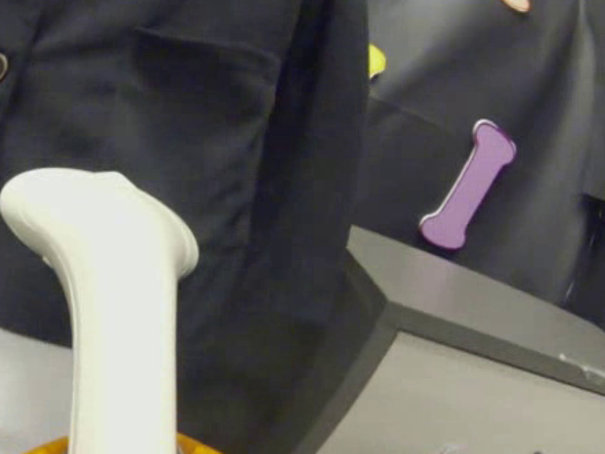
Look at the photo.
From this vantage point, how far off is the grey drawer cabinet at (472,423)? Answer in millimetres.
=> I'd estimate 286mm.
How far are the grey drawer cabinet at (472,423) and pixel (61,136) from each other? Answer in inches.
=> I'd say 14.6in.
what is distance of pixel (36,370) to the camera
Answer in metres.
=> Somewhere near 0.250m.
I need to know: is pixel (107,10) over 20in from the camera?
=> no
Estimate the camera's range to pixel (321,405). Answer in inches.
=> That's 11.1in.
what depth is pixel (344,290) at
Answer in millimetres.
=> Maybe 324mm.
